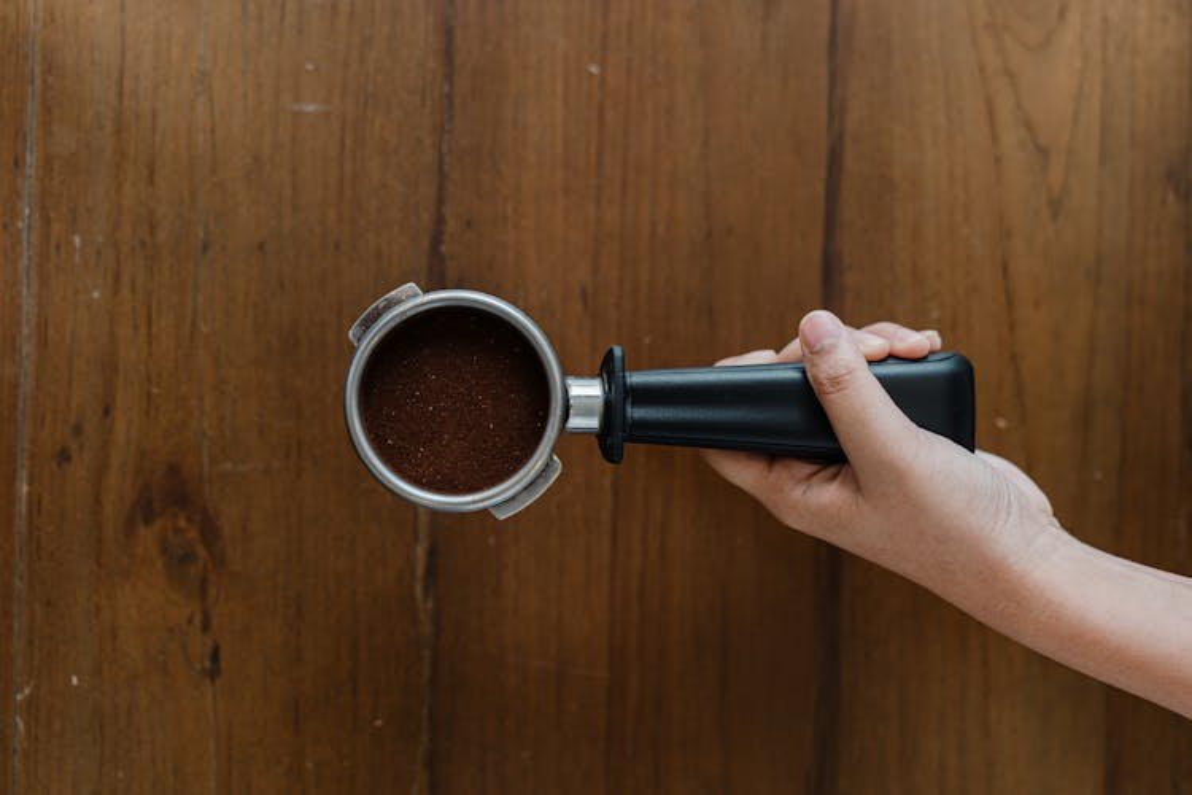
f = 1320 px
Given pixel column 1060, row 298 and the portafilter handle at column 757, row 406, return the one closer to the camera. the portafilter handle at column 757, row 406
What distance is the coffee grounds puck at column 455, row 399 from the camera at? 39.9 centimeters
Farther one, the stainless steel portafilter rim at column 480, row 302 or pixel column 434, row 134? pixel column 434, row 134
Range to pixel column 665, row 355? 49.3 centimeters
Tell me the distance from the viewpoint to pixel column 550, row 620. 49.8 centimeters
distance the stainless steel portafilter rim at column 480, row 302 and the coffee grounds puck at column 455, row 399 3.0 centimeters
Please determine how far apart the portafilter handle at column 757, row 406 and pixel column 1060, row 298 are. 16.0 centimeters
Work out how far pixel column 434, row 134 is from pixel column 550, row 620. 18.7 centimeters
